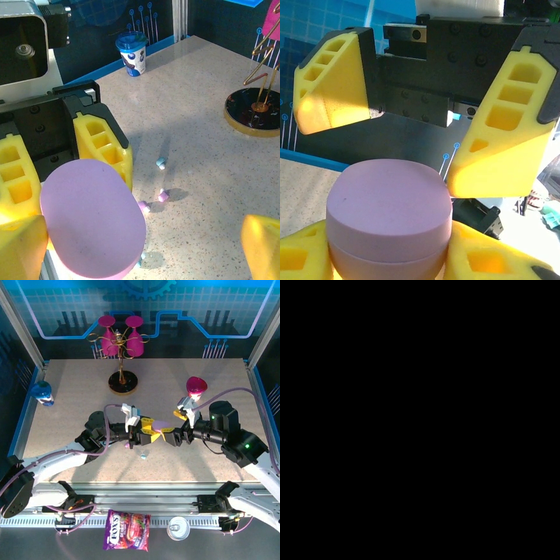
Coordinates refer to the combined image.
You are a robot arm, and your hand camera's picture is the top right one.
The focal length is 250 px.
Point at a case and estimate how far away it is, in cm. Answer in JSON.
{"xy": [388, 229], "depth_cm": 6.2}
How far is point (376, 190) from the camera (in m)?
0.08
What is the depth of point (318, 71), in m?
0.14
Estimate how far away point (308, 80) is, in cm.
13.3
